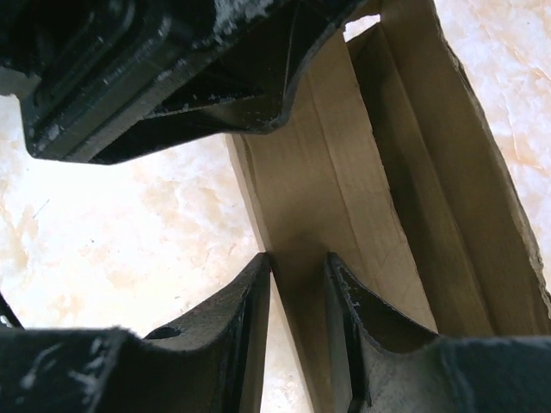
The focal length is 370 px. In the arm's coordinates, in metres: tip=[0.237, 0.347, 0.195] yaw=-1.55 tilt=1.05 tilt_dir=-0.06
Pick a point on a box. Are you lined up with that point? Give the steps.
Box: pixel (372, 189)
Going straight down, the gripper lands at: (296, 260)
Gap right in the image ≈ 0.031 m
Gap up in the image ≈ 0.030 m
Image right, in the arm's axes = (cos(yaw), sin(yaw)) = (cos(-1.55), sin(-1.55)) = (0.021, -1.000)
Image up, in the arm's axes = (-sin(yaw), cos(yaw)) = (1.000, 0.021)
Move = gap right × image right + gap up × image up = 0.031 × (0.021, -1.000) + 0.030 × (1.000, 0.021) = (0.031, -0.030) m
Target = tip + move = (0.237, 0.347) + (0.031, -0.030) = (0.268, 0.317) m
Distance to move = √(0.031² + (-0.030)²) = 0.043 m
Lined up (within 0.02 m)? 0.043 ≥ 0.02, so no
